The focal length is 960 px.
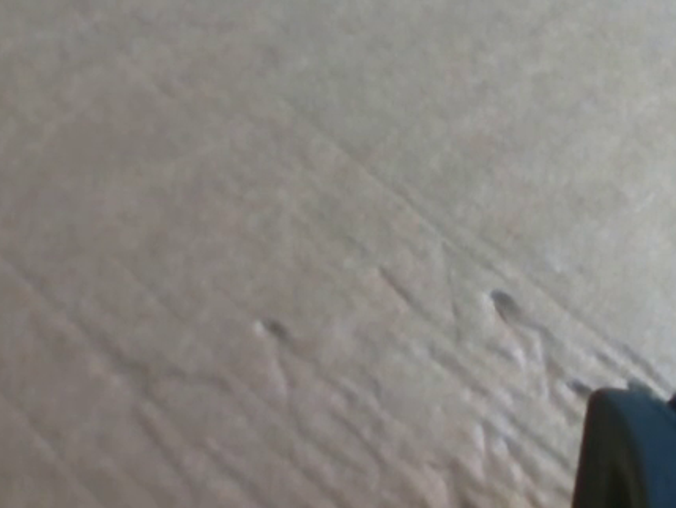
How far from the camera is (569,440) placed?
12.5 cm

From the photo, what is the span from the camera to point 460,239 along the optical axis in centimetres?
14.3

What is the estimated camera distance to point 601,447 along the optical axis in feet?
0.347

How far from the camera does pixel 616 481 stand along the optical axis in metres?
0.097
